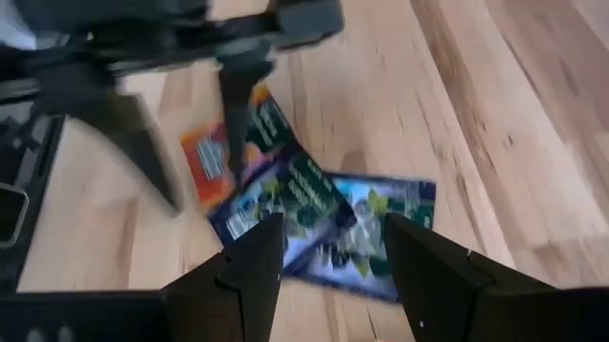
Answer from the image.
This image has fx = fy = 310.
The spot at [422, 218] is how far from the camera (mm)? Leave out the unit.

160

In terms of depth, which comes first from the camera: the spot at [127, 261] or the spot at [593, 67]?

spot at [593, 67]

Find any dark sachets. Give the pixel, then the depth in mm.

[328, 214], 170 mm

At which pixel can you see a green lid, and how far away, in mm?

Not in frame

